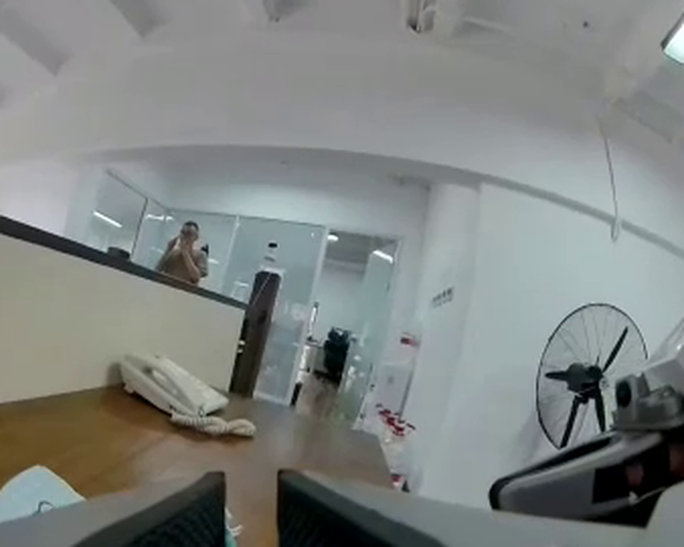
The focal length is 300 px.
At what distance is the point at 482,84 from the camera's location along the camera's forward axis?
2.253 meters

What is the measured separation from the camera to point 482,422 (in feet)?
5.617

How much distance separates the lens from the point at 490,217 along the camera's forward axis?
205.4 cm

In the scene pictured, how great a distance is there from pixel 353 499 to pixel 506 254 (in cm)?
220.1

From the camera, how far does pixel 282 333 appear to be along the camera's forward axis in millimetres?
3685

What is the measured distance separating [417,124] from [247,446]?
2.284 meters

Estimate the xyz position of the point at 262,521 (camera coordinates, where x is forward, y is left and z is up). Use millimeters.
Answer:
(255, 72, -267)

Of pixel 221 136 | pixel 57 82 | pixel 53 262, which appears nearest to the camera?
pixel 53 262

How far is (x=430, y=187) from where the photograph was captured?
159.94 inches

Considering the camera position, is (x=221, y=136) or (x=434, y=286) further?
(x=434, y=286)

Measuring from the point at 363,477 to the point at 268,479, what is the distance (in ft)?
0.569

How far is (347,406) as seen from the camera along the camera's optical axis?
3685 mm

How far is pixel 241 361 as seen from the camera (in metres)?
1.729

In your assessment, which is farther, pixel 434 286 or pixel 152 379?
pixel 434 286

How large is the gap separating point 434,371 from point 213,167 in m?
3.780

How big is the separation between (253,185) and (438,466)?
3.832 metres

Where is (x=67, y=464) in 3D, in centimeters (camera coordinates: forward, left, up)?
(20.5, 29.5, -21.0)

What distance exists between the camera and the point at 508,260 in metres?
1.975

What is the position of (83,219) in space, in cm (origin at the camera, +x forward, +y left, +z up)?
(262.9, 279.2, 72.5)

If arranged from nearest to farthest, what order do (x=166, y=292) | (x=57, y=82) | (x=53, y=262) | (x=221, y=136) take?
(x=53, y=262), (x=166, y=292), (x=221, y=136), (x=57, y=82)

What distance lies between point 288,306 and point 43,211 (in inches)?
121.42

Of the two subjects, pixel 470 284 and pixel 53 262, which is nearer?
pixel 53 262

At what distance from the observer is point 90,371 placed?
431mm
